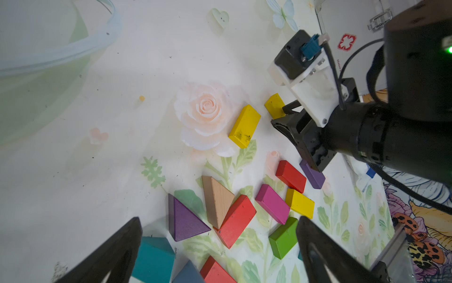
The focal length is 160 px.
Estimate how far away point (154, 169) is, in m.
0.187
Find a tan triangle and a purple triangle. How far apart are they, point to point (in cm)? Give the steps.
Tan triangle: at (216, 199), depth ~ 18.9 cm
Purple triangle: at (183, 220), depth ~ 16.6 cm
Difference across the image ~ 3.6 cm
Depth difference = 18.9 - 16.6 = 2.3 cm
Straight-line distance = sqrt(difference across the image**2 + depth difference**2) = sqrt(3.6**2 + 2.3**2) = 4.3 cm
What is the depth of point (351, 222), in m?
0.374
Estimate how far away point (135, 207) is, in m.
0.173
